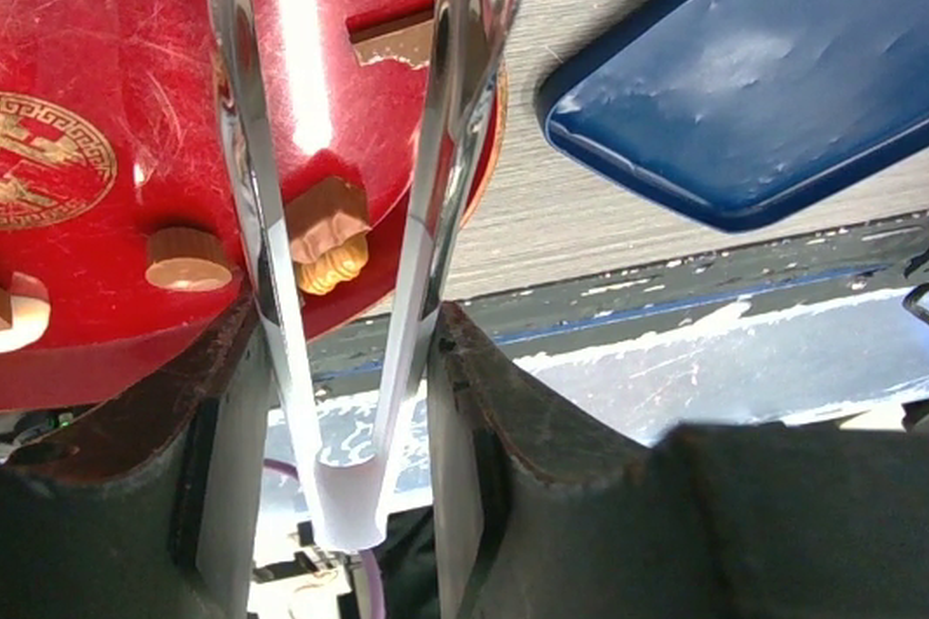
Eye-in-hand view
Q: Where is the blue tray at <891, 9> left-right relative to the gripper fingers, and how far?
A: Right: 180 mm
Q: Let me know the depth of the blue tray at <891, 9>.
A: Roughly 246 mm
